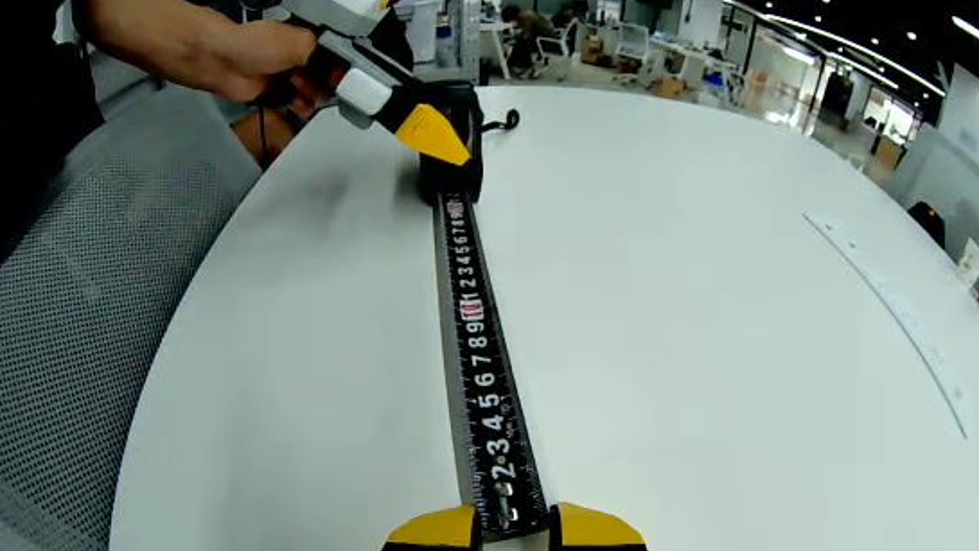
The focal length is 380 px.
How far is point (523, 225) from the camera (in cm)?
25.1
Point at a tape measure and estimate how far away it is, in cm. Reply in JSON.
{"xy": [489, 428], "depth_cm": 13.4}
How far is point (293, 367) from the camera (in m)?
0.161
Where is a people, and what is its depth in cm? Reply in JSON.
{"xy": [534, 27], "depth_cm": 287.2}
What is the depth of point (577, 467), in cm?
14.0
